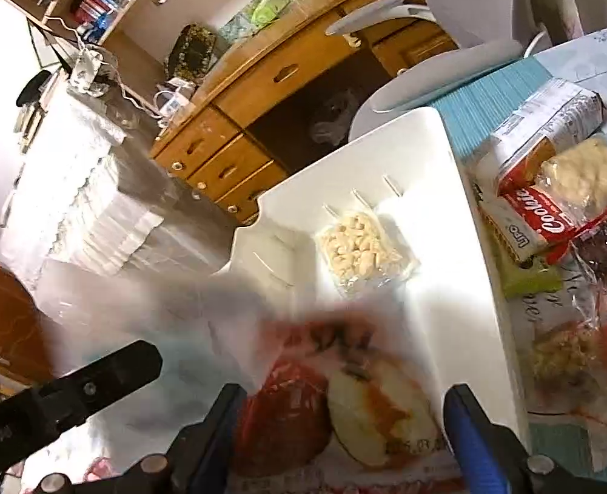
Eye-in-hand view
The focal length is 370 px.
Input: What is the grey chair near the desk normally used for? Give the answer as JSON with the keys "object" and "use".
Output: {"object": "chair", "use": "sitting on"}
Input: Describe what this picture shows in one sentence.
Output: A gripper holds a blurry plastic snack package over a white tray with a bag of small pale pieces in it, with more packaged snacks on the right and a wooden desk in the background.
Input: Can you estimate how far the tray at <465, 263> is from the red cookie pack at <555, 213> (m)?
Output: 0.090 meters.
Input: Depth of the tray at <465, 263> from the viewer (m)?
Output: 0.294 meters.
Input: Say the depth of point <477, 48>. Report lengths in m.
Output: 0.412 meters.
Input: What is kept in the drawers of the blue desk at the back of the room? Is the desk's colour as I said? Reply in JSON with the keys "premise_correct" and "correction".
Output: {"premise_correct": false, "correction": "The desk is brown wood, not blue, and its drawers are closed, so their contents can't be seen."}
Input: From this vantage point, how far off is the red cookie pack at <555, 213> (m)?
Output: 0.232 meters.
